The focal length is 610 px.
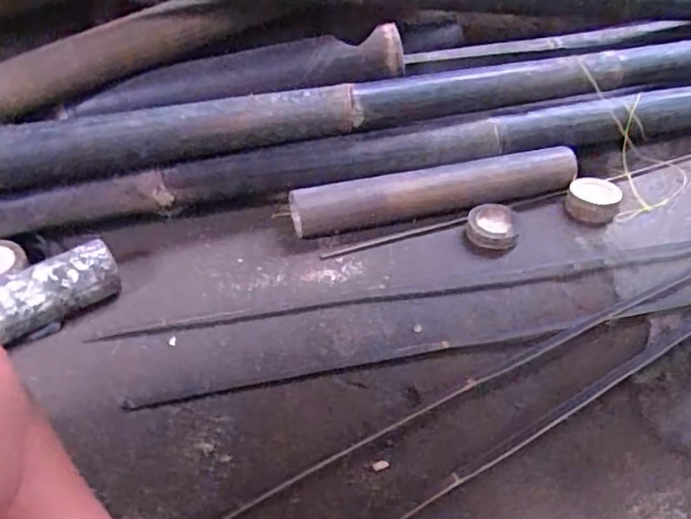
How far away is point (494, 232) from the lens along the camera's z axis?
88.2 cm

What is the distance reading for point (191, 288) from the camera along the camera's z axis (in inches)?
31.81

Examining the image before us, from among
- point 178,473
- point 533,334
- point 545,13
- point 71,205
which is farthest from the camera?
point 545,13

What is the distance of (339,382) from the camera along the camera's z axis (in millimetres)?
698

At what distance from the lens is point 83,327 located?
0.75m

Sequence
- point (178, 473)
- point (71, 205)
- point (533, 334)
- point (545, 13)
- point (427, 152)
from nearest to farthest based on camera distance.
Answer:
point (178, 473), point (533, 334), point (71, 205), point (427, 152), point (545, 13)

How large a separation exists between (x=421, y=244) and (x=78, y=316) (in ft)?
1.50

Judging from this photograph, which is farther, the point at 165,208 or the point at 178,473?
the point at 165,208

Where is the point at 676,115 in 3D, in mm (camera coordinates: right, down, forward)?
(586, -256, 1038)

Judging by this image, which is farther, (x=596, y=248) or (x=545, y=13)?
(x=545, y=13)

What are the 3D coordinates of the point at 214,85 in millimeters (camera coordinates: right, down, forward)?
(-203, -270, 964)

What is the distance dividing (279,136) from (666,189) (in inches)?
24.96

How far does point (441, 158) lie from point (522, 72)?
0.620ft

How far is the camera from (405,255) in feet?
2.83

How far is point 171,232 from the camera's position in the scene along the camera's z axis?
88.5 centimetres

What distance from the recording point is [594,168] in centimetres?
104.4

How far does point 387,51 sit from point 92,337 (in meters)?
0.58

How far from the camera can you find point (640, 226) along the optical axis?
90.2 cm

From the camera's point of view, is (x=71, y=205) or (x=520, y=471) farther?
(x=71, y=205)

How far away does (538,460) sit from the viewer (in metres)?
0.63

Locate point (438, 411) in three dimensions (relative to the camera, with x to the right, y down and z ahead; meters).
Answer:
(0.103, 0.168, 0.665)

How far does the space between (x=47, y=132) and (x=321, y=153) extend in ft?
1.12

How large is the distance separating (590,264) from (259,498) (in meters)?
0.55
